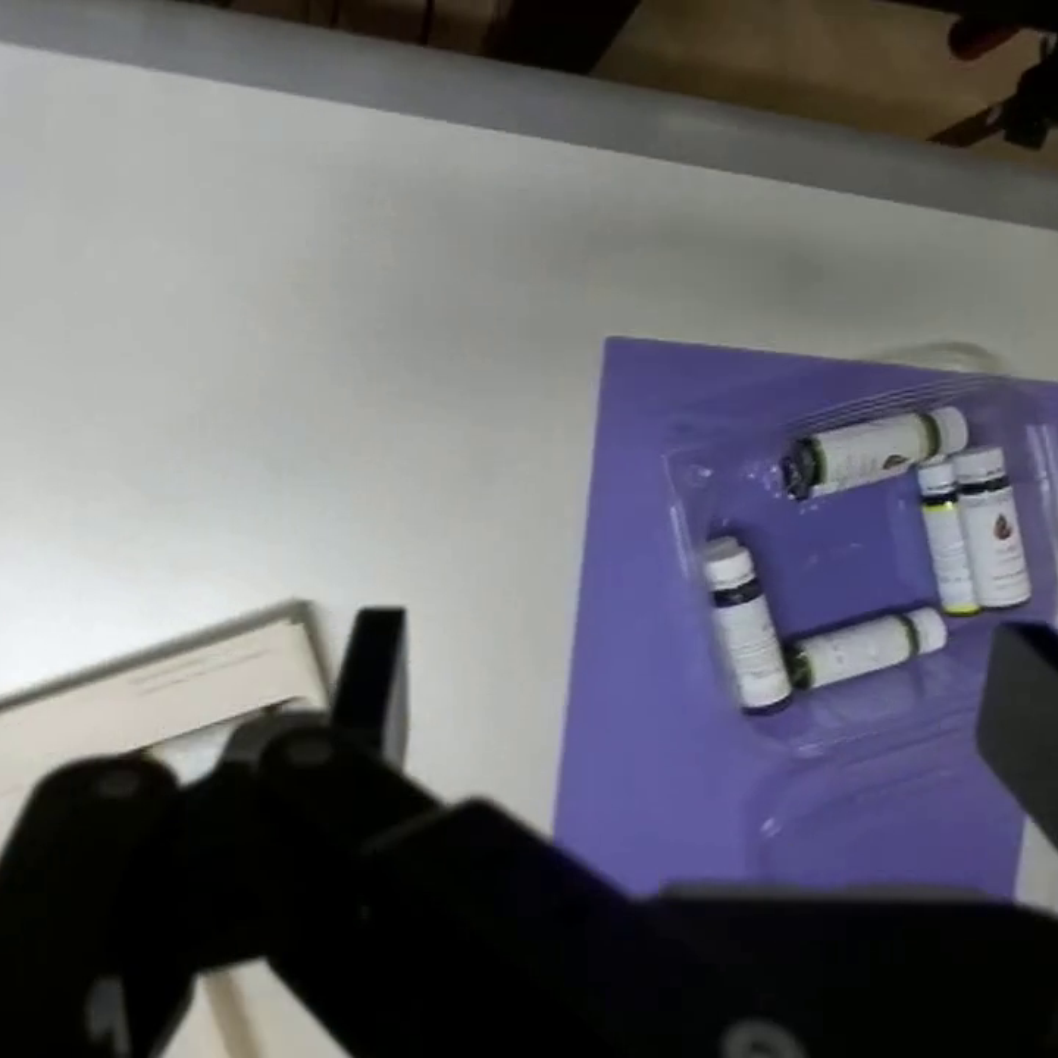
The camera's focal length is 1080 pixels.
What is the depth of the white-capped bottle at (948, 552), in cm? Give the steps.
Physical size ≈ 8.1 cm
Opposite edges: (933, 463), (960, 615)
Size in pixels = sqrt((960 - 933)^2 + (615 - 463)^2) = 154 px
Distance from the camera = focal length * physical size / size in pixels = 1080 * 8.1 / 154 = 56.8 cm
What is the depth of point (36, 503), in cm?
49.5
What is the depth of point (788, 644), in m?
0.552
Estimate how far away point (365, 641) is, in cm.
14.4
